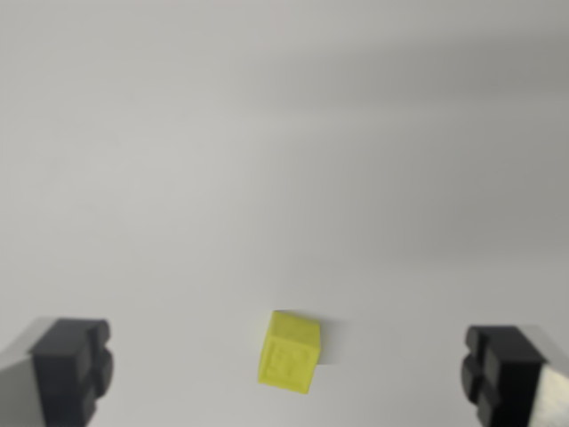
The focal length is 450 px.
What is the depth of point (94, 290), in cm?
50.2
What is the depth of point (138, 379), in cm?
52.6
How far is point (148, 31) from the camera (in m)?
0.439
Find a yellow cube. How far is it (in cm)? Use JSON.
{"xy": [290, 352], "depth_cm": 45.6}
